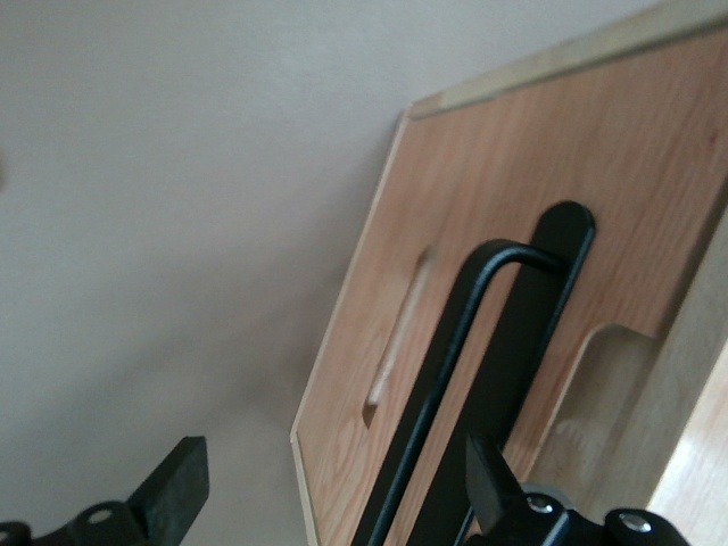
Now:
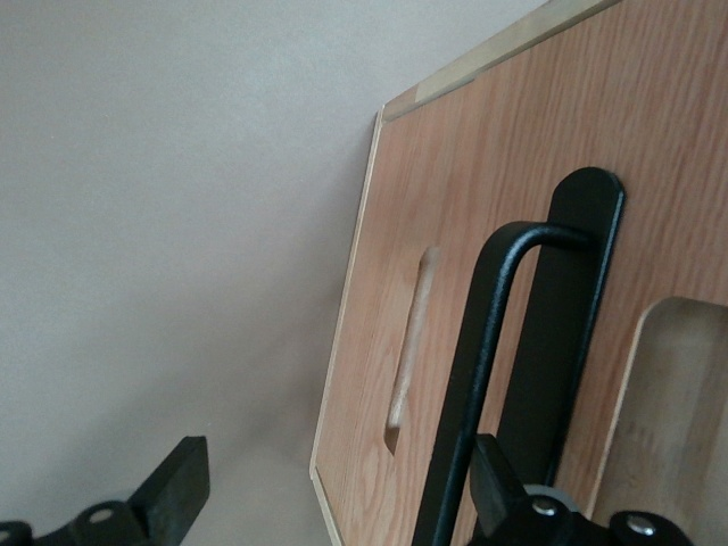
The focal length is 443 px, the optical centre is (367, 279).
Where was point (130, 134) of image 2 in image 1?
[169, 98]
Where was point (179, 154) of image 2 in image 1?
[212, 122]
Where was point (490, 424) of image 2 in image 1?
[454, 412]
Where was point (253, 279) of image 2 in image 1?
[264, 249]
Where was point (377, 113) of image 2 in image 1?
[403, 110]
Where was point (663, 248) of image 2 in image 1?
[615, 282]
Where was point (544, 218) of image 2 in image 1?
[528, 239]
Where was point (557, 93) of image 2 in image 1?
[559, 129]
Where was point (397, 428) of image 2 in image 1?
[375, 405]
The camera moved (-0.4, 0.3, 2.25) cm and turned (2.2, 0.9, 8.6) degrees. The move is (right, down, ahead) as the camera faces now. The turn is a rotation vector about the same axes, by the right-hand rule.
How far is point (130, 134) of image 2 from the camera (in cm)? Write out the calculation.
In image 1: (169, 98)
Lens distortion: small
Without the rotation = (169, 98) rotated by (-2.2, -0.9, -8.6) degrees = (140, 148)
Disparity in y = 148 - 134 = 14 px
Pixels from centre = 148 - 279 = -131 px
Depth = (focal length * move down - pixels from centre * move ahead) / disparity = (443 * 0.3 - (-131) * 2.25) / 14 = (132.9 - (-294.75)) / 14 = 427.65 / 14 = 30.5 cm
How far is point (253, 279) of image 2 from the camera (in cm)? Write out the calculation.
In image 1: (264, 249)
Lens distortion: small
Without the rotation = (264, 249) rotated by (-2.2, -0.9, -8.6) degrees = (255, 282)
Disparity in y = 282 - 279 = 3 px, too small to triangulate
Depth ~ 36.0 cm
